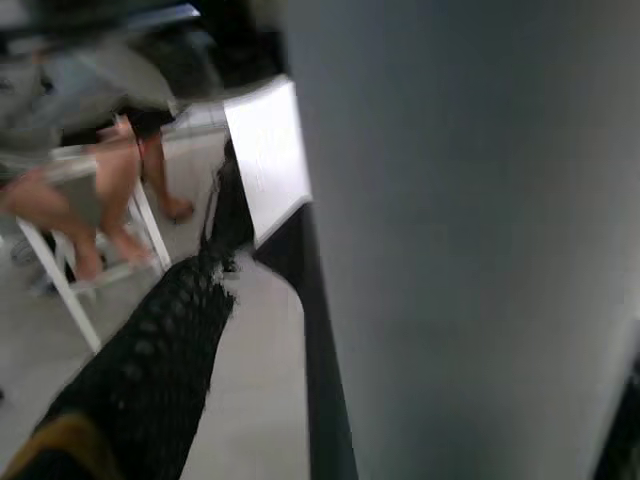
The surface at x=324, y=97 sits 1.9 in from the camera.
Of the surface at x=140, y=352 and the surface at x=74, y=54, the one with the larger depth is the surface at x=74, y=54.
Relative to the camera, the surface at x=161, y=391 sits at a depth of 2.6 in.
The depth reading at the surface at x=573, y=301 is 2.0 in.
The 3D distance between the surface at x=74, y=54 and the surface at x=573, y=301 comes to 4.6 in.
